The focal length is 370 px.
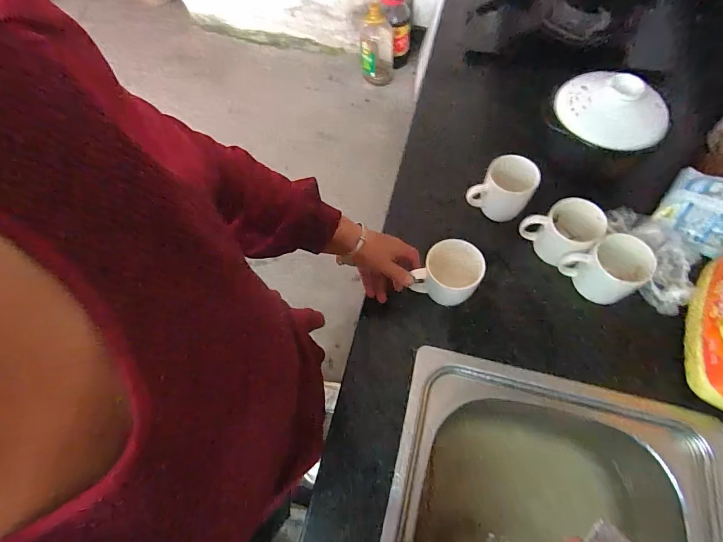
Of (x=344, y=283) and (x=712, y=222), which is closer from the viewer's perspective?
(x=712, y=222)

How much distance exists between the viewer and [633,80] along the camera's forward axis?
56.8 cm

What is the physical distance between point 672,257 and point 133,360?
67.4cm

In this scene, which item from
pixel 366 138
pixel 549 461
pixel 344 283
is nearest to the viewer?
pixel 549 461

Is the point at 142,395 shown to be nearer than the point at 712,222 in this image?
Yes

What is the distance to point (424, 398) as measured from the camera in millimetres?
524

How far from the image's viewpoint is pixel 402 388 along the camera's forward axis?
1.737ft

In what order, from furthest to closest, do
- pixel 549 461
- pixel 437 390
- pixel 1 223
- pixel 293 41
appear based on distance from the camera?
1. pixel 293 41
2. pixel 549 461
3. pixel 437 390
4. pixel 1 223

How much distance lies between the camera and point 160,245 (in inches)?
7.65

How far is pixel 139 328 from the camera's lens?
0.188m

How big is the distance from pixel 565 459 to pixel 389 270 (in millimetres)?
407

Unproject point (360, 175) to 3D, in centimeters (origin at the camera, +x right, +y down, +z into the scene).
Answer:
(-0.5, -42.3, 166.6)

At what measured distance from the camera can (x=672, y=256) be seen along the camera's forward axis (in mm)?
545

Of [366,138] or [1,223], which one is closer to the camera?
[1,223]

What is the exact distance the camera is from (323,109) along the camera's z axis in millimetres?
1853

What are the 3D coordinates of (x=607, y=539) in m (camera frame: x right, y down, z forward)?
(0.248, 0.270, 0.377)

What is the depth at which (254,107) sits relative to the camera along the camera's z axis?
193.9 centimetres

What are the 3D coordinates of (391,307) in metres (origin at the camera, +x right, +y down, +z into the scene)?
(0.046, 0.055, 0.573)

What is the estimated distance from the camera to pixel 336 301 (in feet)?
4.624

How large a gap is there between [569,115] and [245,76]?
1892 mm

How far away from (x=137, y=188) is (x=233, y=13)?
2.286 meters

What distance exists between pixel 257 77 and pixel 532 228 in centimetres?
187.7

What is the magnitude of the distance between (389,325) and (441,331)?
7.7cm
